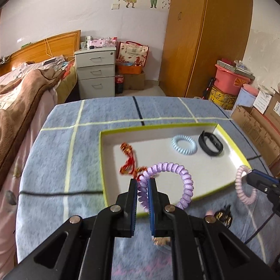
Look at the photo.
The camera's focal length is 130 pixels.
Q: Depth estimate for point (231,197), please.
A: ~18.6 cm.
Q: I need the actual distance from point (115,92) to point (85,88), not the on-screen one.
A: ~38.2 cm.
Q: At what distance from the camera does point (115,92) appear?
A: ~147.1 cm.
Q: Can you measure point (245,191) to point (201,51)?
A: ~104.9 cm.
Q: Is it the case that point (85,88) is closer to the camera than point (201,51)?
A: No.
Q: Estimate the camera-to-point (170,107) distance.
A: ~37.1 cm.
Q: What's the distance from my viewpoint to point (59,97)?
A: ~80.1 cm.
